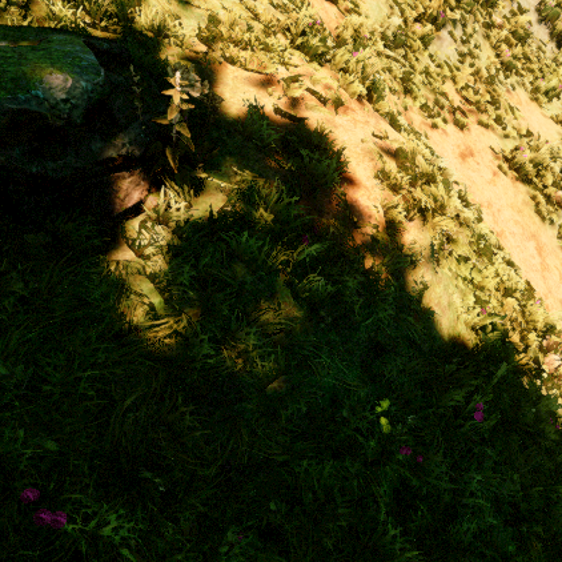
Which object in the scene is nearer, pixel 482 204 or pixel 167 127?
pixel 167 127

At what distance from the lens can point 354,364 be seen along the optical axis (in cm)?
258

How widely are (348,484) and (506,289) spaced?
9.59 feet

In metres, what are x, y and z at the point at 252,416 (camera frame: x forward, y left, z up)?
(2.24, 0.15, -0.74)

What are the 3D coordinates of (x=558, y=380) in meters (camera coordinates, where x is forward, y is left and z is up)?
(4.52, -3.18, -1.14)

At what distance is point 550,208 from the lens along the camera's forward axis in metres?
7.66

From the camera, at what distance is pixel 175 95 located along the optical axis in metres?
2.29

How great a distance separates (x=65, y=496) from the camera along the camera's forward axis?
67.1 inches

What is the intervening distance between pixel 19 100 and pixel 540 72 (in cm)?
1178

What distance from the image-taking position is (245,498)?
2027mm

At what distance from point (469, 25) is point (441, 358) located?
359 inches

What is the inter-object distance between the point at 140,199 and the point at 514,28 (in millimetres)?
11171

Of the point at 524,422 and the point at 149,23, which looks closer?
the point at 524,422

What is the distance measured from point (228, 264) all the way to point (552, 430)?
2.86 m

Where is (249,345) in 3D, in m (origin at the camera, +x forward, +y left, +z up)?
(2.30, 0.16, -0.36)

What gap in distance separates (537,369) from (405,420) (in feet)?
7.83

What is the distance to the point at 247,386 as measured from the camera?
2.29 metres

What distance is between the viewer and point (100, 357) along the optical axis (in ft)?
7.07

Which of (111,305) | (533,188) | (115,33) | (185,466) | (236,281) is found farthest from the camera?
(533,188)

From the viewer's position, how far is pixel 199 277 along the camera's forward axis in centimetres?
252

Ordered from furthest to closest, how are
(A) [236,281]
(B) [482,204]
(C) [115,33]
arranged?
(B) [482,204], (C) [115,33], (A) [236,281]

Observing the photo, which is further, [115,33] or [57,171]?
[115,33]

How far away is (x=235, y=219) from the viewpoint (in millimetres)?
2655
